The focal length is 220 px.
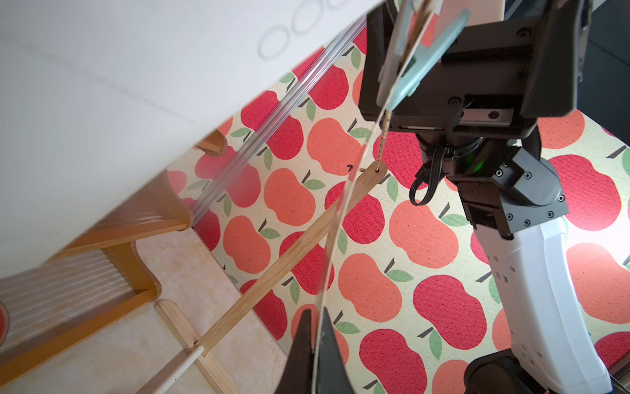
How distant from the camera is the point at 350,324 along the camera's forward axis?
0.618 meters

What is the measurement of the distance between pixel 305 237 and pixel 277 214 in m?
0.349

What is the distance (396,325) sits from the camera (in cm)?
59.3

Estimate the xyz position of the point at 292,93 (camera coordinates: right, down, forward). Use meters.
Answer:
(-0.059, -0.292, 0.683)

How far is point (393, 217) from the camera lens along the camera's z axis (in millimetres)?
618

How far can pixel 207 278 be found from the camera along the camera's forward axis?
563 mm

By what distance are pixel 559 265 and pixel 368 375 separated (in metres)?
0.573

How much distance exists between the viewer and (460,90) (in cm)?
13.7

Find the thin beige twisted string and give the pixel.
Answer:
(383, 136)

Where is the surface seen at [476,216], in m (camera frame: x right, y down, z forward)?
(0.186, 0.025, 0.248)

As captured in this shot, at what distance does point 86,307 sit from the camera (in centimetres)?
33.2

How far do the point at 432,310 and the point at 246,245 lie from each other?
55.7cm

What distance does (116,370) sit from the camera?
0.308 m

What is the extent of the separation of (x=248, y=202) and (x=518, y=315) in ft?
2.135

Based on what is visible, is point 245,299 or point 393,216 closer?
point 245,299

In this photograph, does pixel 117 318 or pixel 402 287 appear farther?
pixel 402 287

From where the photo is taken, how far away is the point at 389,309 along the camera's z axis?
1.968ft

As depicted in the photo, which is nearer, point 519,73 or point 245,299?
point 519,73
